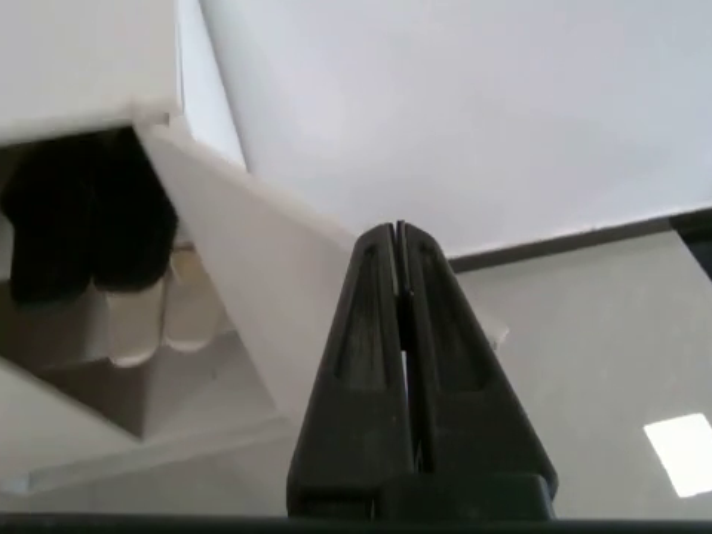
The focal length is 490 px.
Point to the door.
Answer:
(275,282)

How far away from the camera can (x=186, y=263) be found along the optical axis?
731 mm

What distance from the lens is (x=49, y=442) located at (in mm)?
768

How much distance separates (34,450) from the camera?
0.785 meters

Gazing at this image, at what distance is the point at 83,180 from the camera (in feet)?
1.788
